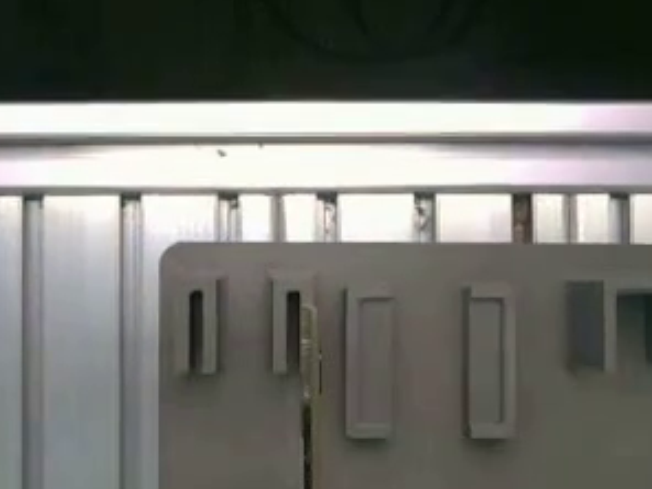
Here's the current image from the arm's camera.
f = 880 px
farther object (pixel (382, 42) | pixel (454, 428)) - Pixel (382, 42)
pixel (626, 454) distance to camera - 35.3 cm
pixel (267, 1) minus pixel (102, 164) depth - 83.6 cm
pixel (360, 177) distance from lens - 35.8 cm
